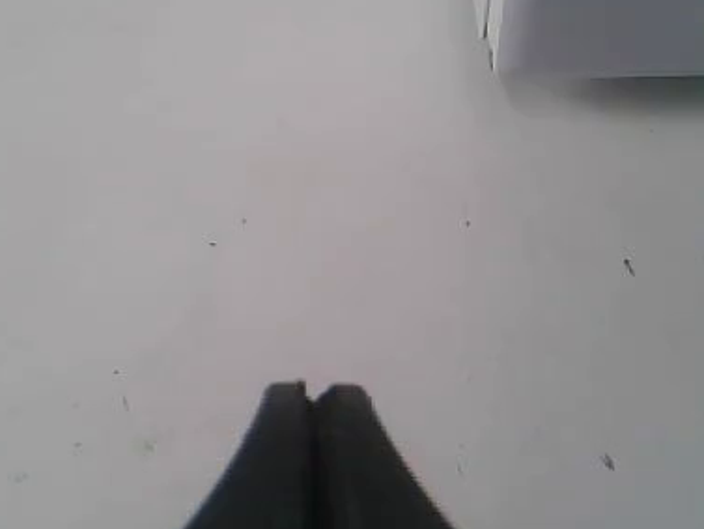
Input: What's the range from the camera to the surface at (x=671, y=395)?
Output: I'd say 28.3 cm.
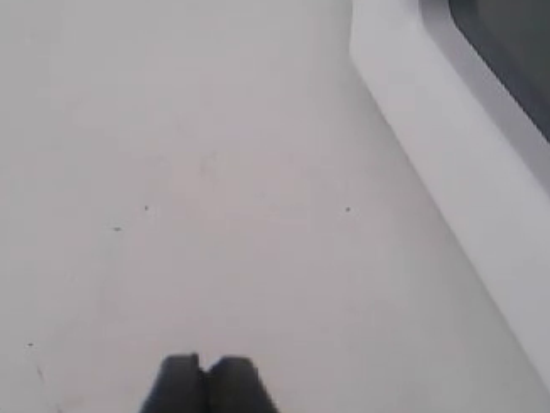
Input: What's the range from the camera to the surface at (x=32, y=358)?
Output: I'd say 28.0 cm.
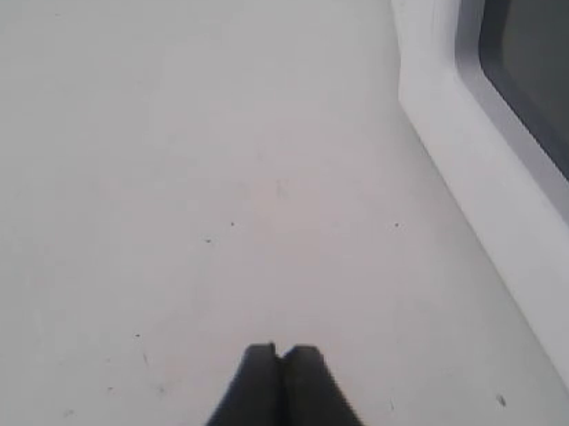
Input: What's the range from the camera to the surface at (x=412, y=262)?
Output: I'd say 31.4 cm.
